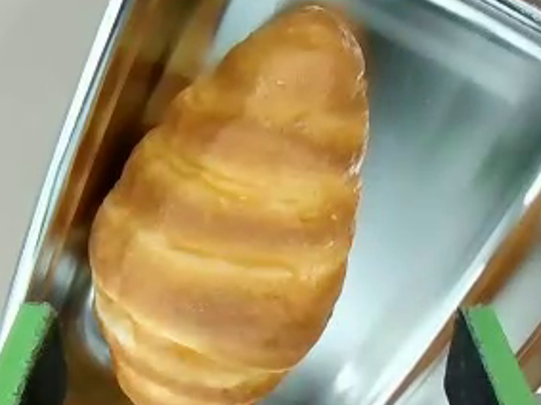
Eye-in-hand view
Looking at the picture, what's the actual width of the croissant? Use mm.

63 mm

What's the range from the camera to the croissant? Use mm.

163 mm

